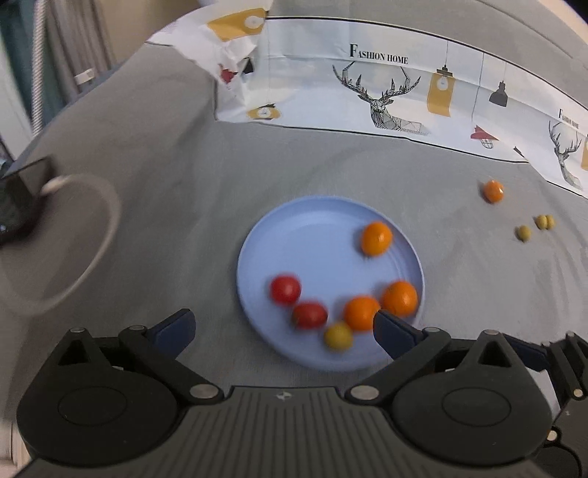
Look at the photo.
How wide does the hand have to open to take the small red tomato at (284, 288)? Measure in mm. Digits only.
30
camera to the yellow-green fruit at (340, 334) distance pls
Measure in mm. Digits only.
237
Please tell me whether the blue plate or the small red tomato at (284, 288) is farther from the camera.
blue plate
